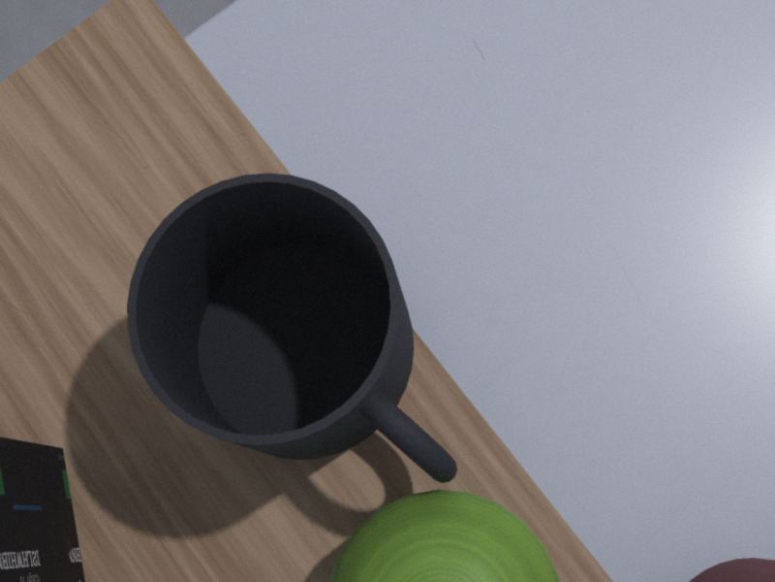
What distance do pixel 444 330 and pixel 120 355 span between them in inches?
5.20

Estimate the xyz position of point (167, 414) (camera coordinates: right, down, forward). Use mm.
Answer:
(-89, 50, 480)

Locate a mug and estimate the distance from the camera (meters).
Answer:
(277,322), 0.480 meters

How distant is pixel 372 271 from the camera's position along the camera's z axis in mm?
481

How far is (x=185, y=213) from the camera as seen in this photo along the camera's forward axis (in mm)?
399

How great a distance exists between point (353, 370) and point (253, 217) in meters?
0.08

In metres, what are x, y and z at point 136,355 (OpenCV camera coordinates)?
(-0.082, 0.021, 0.389)

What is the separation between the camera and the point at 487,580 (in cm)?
38.7

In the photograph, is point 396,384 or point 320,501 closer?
point 396,384

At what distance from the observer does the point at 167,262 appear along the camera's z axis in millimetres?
414

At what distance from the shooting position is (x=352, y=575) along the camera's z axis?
1.314 ft

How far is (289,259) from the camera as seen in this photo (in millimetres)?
484

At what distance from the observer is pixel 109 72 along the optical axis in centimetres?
51.0

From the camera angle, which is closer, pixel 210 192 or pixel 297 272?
pixel 210 192

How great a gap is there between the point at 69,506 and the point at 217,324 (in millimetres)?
92

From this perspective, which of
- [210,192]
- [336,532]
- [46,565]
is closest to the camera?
[210,192]

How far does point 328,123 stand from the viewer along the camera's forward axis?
49.9 cm

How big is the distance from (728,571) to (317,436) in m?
0.15
